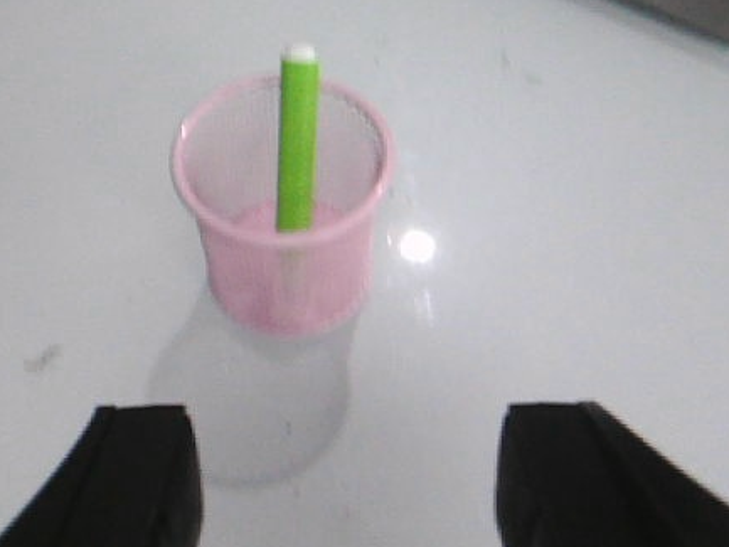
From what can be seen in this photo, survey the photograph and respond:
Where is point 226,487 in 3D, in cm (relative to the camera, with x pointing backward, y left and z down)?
(-36.0, 6.0, 9.2)

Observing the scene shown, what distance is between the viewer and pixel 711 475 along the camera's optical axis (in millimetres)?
375

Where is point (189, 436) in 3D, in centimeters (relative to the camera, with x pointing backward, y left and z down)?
(-10.9, 2.3, 2.1)

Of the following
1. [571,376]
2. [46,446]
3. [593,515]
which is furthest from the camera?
[571,376]

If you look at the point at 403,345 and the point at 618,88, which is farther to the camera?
the point at 618,88

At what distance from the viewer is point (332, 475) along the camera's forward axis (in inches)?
14.38

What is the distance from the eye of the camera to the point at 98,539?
3.40 inches

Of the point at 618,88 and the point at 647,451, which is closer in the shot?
the point at 647,451

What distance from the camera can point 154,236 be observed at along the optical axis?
0.421 metres

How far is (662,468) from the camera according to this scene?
9.6 cm

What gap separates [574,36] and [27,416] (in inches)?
14.64

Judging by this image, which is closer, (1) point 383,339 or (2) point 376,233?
(1) point 383,339

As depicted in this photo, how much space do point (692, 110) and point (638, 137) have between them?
0.039 meters

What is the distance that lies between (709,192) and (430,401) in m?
0.195

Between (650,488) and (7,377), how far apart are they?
348 mm

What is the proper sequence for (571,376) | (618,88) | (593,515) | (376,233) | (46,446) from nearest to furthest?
(593,515)
(46,446)
(571,376)
(376,233)
(618,88)

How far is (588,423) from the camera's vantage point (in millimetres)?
108

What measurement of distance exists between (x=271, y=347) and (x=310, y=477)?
0.210ft

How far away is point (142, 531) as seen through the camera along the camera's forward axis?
0.288ft

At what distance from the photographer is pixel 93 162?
44.2cm

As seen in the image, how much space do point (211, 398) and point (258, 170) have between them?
10.9 cm

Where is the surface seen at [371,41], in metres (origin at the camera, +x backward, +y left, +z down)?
(-0.495, -0.004, -0.140)

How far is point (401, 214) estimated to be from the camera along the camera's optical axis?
0.434 m
